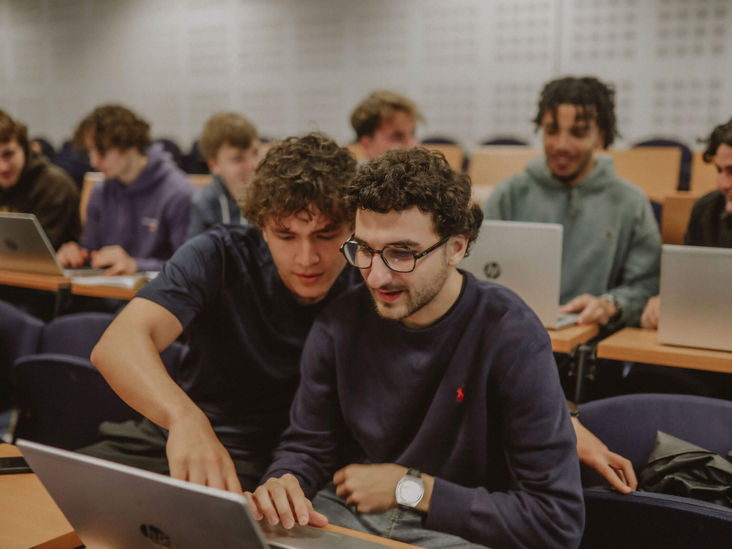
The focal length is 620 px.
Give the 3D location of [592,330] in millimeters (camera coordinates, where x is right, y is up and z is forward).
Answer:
(728, -180, 1990)

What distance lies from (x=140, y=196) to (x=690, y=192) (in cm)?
313

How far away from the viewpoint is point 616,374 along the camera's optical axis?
2.02 m

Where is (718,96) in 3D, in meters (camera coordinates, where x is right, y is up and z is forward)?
(2.99, 1.51, 5.24)

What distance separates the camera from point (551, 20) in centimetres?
565

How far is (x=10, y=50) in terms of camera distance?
8.25 meters

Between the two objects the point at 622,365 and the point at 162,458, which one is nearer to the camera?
the point at 162,458

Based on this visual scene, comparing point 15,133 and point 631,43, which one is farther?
point 631,43

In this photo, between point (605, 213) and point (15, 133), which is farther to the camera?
point (15, 133)

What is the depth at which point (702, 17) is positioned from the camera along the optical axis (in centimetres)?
513

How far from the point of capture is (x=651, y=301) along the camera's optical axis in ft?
6.90

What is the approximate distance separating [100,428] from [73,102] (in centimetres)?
757

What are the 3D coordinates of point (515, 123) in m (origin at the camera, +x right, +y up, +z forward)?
(1.45, 1.47, 6.04)

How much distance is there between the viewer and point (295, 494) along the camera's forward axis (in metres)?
0.98

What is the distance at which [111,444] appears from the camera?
4.97 ft

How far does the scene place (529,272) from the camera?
1.81m

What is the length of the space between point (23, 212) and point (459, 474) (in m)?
3.07

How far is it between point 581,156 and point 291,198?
162 cm

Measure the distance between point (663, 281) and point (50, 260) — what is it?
2357mm

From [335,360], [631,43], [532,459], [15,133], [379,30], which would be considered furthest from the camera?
[379,30]

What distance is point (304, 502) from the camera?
0.96 metres

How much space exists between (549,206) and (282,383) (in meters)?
1.58

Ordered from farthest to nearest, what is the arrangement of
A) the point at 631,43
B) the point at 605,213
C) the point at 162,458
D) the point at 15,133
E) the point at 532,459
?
the point at 631,43 → the point at 15,133 → the point at 605,213 → the point at 162,458 → the point at 532,459
